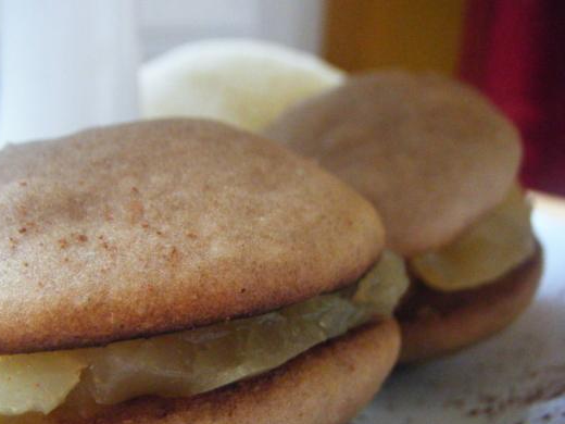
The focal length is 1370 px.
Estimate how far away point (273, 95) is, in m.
0.434
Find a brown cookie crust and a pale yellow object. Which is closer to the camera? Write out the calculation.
Brown cookie crust: at (410, 150), depth ~ 32.9 cm
Pale yellow object: at (231, 80), depth ~ 44.1 cm
Compare the depths: 32.9 < 44.1
Closer: brown cookie crust
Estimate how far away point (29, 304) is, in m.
0.249
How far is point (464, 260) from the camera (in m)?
0.324
